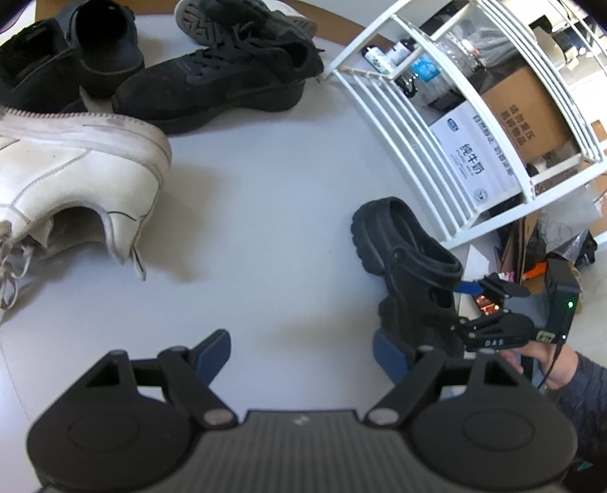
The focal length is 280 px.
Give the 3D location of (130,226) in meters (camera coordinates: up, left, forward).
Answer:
(0.030, 0.125, 0.175)

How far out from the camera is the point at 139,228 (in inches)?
7.40

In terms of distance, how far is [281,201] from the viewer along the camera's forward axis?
1.085 feet

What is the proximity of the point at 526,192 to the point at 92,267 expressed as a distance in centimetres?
56.5

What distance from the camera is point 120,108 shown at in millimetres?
219

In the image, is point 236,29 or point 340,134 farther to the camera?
point 340,134

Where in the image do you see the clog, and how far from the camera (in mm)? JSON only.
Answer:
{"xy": [402, 242], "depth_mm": 327}

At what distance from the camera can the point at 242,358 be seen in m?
0.252

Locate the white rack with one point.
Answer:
(417,132)

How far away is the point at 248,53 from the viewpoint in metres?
0.245

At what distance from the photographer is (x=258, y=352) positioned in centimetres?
26.3

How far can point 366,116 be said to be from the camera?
51.7cm

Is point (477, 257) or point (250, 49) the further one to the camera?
point (477, 257)

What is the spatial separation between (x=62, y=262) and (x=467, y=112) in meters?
0.868

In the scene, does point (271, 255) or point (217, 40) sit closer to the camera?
point (271, 255)

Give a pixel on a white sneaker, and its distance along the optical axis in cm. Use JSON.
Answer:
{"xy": [76, 170], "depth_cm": 13.5}

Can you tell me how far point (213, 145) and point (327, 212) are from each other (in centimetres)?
16.9

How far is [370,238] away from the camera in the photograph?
34.1cm

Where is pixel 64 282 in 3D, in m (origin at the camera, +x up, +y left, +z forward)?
(-0.013, 0.210, 0.182)

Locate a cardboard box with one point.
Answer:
[531, 113]

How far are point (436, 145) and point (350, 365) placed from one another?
65.1cm
